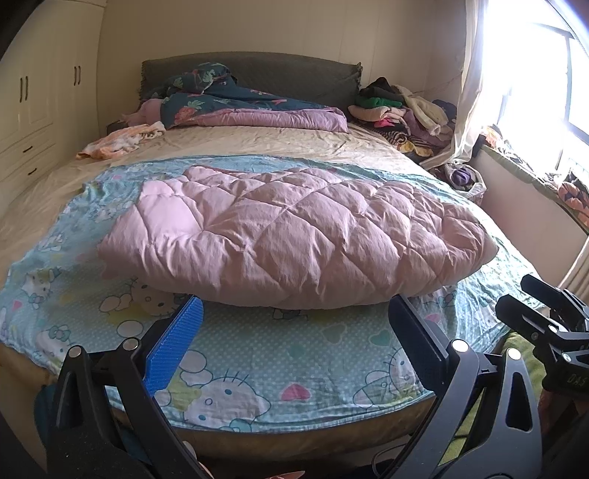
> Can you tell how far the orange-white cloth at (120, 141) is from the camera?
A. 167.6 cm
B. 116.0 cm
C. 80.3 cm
C
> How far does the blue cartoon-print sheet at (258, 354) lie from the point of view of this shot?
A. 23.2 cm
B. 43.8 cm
A
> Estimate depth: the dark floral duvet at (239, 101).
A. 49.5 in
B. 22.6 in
A
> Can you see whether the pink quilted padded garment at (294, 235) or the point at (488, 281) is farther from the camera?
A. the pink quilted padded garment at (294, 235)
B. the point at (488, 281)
B
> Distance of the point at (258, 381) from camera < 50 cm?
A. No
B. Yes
B
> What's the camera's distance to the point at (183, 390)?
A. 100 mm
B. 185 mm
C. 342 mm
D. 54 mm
B
